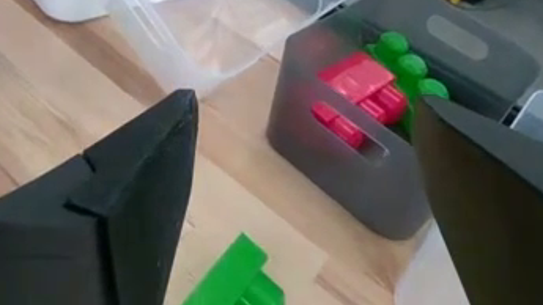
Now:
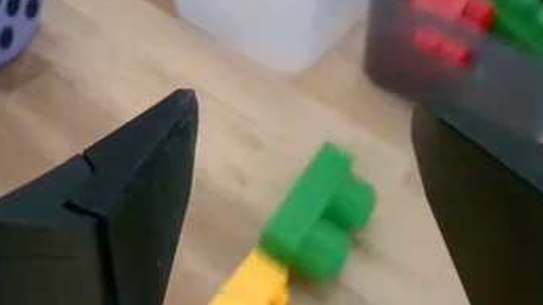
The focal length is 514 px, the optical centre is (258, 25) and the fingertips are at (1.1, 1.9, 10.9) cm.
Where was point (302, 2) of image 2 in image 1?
[227, 70]
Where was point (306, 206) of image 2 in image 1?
[217, 302]
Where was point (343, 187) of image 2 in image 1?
[254, 287]
